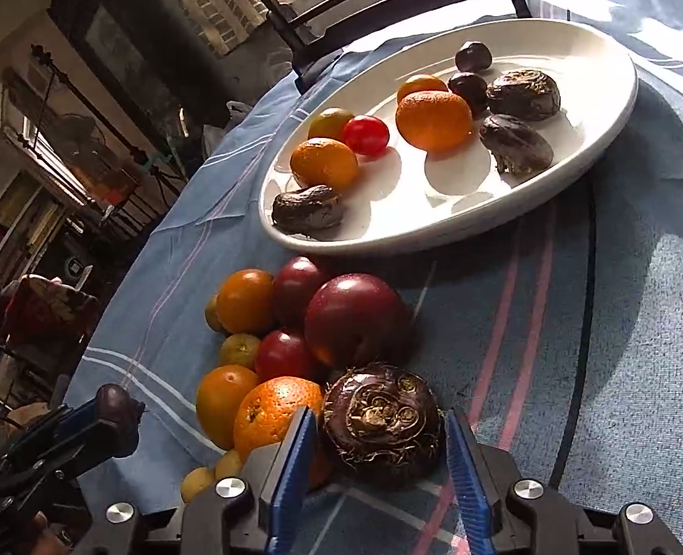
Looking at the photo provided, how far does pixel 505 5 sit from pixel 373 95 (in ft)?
0.964

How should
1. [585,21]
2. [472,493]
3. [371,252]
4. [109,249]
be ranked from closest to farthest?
[472,493] < [371,252] < [585,21] < [109,249]

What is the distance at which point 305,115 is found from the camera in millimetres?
406

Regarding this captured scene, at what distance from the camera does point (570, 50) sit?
7.74 inches

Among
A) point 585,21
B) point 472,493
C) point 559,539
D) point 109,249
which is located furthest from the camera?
point 109,249

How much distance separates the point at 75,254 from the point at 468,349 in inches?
173.60

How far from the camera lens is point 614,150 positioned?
0.480 feet

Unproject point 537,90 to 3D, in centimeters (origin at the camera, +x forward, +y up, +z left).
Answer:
(16.9, 10.5, -10.1)

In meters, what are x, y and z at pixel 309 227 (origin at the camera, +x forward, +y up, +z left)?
(0.210, 0.028, 0.018)

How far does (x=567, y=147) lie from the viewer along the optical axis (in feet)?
0.527

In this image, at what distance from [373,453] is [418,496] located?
2.7cm

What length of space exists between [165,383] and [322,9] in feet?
1.806

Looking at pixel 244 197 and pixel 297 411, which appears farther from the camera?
pixel 244 197

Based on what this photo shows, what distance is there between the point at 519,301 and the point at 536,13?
39.9 centimetres

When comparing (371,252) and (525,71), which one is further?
(525,71)

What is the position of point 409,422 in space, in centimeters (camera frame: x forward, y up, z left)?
(11.0, -4.4, -2.0)

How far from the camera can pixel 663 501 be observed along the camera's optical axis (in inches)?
2.36

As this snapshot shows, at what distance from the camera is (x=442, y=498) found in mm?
108

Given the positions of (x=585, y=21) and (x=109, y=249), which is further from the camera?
(x=109, y=249)

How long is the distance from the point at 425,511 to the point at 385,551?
2.1 cm

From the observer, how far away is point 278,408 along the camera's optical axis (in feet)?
0.426

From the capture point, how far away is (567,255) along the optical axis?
136 mm

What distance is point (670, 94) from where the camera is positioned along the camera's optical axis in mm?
135
